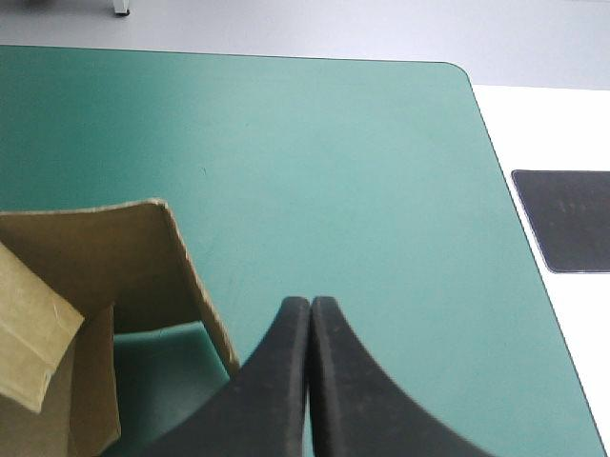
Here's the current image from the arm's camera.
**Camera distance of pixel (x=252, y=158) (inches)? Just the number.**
21.8

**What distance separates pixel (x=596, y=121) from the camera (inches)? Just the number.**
34.6

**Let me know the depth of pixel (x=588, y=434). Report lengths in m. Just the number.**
0.393

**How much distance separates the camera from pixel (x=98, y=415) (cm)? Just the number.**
37.5

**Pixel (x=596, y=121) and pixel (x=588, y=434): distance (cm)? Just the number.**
67.0

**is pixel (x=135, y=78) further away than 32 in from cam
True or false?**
False

